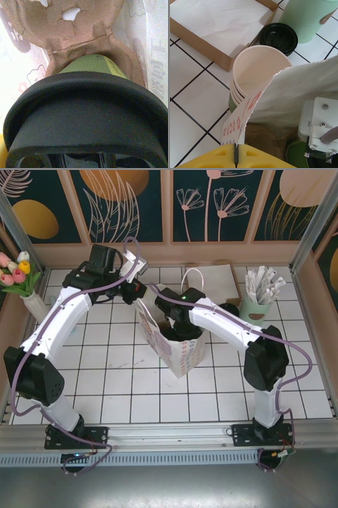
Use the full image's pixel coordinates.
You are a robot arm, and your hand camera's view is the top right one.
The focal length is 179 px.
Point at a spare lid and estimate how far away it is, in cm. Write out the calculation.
Pixel: (279, 37)
Edges: (262, 30), (297, 45)
Span in the image = sqrt((297 - 262)**2 + (45 - 30)**2) = 38 px
Physical span ~ 9.2 cm
Distance from the camera = focal length * physical span / span in the image = 179 * 9.2 / 38 = 43.3 cm
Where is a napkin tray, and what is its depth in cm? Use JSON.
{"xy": [217, 18], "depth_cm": 41.9}
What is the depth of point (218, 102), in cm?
37.7
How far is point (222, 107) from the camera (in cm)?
37.4
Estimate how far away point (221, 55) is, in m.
0.37
